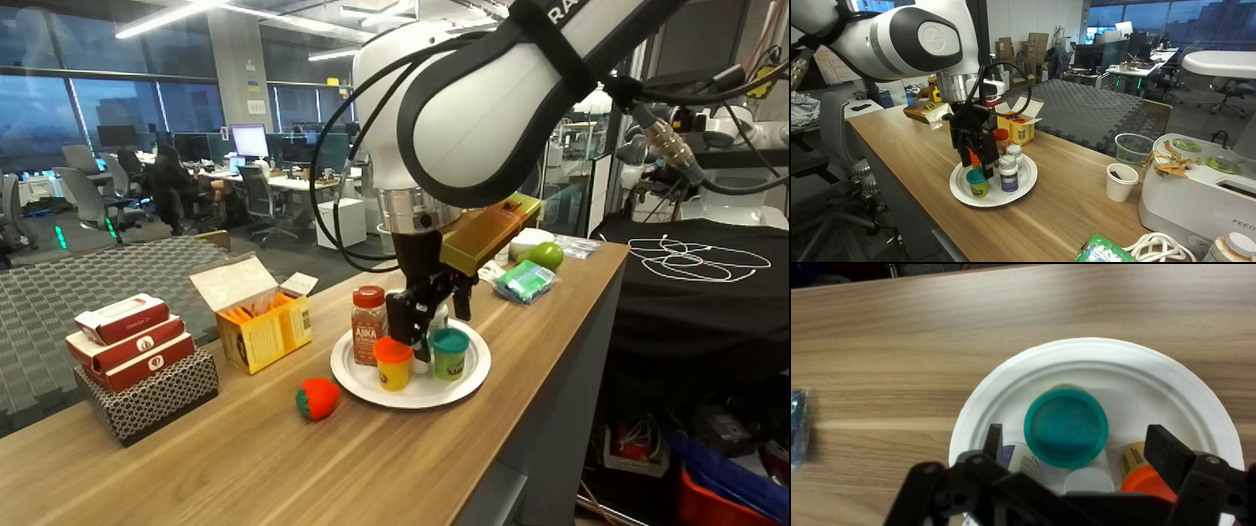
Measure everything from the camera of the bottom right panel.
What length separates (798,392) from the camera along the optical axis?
25.0cm

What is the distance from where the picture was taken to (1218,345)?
182 mm

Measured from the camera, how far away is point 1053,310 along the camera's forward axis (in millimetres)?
196

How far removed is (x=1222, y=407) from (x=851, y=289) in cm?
29.2

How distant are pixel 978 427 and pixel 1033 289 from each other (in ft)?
0.37

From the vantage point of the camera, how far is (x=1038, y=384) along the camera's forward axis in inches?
8.01

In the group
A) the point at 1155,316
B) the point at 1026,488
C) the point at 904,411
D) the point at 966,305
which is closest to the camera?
the point at 1026,488

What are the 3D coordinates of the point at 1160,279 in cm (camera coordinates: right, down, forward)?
(9.1, -7.8, 17.8)

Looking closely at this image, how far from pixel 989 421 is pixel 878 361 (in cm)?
11.3

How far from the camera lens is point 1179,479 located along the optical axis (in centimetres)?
12.7

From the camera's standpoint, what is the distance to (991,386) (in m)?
0.20

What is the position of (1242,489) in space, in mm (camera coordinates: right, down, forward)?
(90, 38, 110)

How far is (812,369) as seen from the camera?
0.812 ft

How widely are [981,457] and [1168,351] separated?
15.3cm

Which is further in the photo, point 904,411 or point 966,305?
point 904,411

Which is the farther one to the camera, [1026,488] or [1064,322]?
[1064,322]

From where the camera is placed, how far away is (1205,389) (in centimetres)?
17.5

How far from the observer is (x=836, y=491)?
28.2 centimetres

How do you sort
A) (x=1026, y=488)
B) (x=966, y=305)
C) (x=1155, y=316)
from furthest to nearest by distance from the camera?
(x=966, y=305) → (x=1155, y=316) → (x=1026, y=488)

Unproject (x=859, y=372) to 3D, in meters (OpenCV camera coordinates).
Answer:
(-0.148, -0.022, 0.239)

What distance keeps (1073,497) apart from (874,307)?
0.22 metres

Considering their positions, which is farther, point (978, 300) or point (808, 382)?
point (808, 382)

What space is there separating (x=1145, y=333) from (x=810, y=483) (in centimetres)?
35.7
